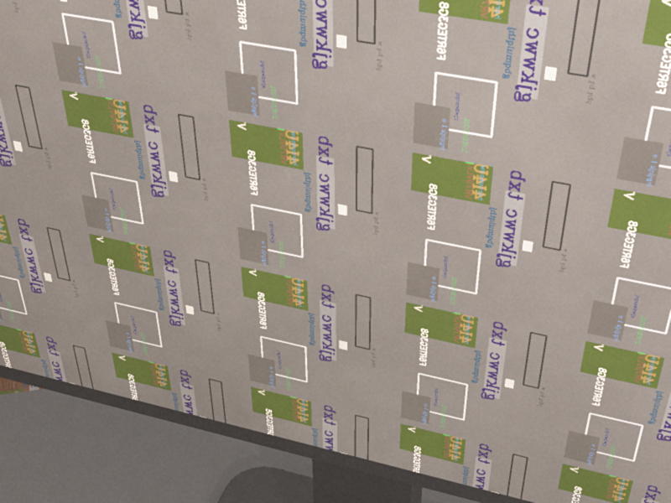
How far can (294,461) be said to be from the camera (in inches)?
28.82

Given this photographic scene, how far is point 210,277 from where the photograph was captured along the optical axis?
1.632ft

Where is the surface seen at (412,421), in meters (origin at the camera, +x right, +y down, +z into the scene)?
(0.037, 0.081, 0.511)

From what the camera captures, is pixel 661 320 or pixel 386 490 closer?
pixel 661 320

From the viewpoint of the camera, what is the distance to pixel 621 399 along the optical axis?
460 mm

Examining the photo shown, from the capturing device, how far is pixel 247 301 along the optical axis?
49.9 centimetres

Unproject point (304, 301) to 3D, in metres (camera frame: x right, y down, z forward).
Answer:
(-0.014, 0.023, 0.487)

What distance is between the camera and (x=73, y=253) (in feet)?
1.702

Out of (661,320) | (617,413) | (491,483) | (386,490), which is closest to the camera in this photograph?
(661,320)

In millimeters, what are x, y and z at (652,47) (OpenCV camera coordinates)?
(107, -69, 360)

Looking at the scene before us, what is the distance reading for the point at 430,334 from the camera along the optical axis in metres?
0.474

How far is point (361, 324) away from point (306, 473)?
269 millimetres

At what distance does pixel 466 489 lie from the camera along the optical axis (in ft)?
1.736

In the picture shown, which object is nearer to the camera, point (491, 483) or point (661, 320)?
point (661, 320)

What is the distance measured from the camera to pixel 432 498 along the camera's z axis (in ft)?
2.318

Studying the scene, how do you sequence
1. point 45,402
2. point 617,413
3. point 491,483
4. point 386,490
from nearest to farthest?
point 617,413, point 491,483, point 386,490, point 45,402

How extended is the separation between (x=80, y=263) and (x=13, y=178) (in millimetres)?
52

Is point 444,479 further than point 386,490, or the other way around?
point 386,490

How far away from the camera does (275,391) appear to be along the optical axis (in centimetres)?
53.1

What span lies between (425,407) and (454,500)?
0.224m

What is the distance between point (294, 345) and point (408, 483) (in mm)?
98

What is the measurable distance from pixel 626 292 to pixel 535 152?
7.2 cm
